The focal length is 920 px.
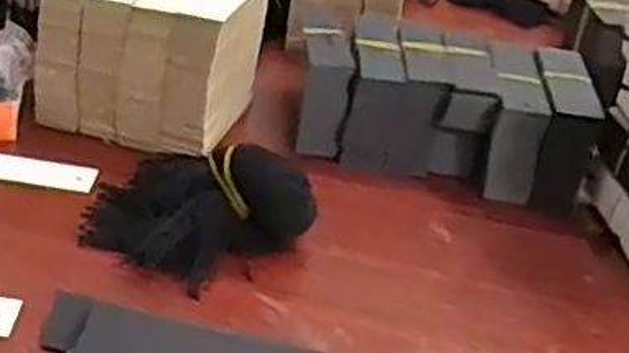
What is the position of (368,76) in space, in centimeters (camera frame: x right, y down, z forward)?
(3.6, -7.0, 66.7)

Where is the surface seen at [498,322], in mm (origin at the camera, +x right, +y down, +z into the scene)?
(104, 84, 539)

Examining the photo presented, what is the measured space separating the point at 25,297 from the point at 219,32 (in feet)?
0.77

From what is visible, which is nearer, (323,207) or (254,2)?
(323,207)

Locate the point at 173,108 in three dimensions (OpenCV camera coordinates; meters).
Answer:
(-0.101, -0.049, 0.653)

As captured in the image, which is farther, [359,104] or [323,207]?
[359,104]

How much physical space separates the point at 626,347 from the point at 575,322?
0.03m

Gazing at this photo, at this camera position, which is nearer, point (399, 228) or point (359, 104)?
point (399, 228)

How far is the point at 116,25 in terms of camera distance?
63.3cm

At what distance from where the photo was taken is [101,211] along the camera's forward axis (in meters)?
0.57

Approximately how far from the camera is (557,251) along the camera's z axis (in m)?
0.63

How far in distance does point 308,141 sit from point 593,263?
21.1 centimetres

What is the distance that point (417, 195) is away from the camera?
2.185 feet

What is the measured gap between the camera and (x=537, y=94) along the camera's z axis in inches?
26.09

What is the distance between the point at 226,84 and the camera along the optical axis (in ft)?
2.23

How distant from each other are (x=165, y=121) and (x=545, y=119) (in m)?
0.26

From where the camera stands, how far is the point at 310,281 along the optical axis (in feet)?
1.78

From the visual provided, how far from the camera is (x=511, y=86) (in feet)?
2.19

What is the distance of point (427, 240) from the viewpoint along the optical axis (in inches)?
23.88

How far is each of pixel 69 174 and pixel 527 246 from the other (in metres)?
0.31

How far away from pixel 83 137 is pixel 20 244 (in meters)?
0.16
